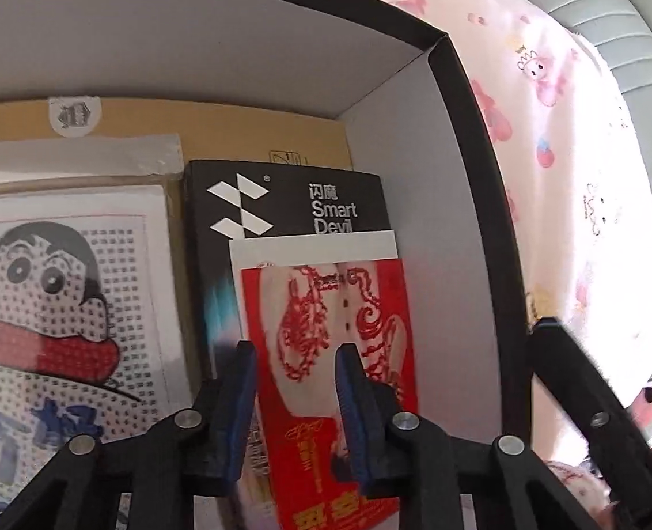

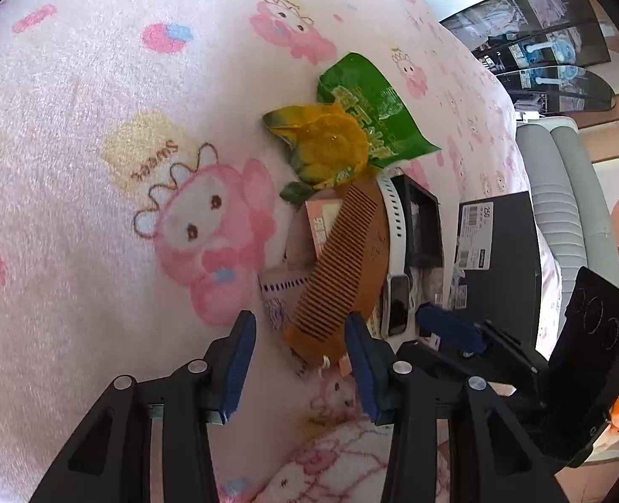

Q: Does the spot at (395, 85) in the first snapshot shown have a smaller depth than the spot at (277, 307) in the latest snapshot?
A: No.
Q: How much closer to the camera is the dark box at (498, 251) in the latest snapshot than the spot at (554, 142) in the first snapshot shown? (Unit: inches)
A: 1.7 inches.
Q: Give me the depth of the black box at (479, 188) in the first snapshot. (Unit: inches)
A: 5.4 inches.
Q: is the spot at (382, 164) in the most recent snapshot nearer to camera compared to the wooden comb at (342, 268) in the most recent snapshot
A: No.
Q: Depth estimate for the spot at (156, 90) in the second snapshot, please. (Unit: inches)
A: 3.5 inches.
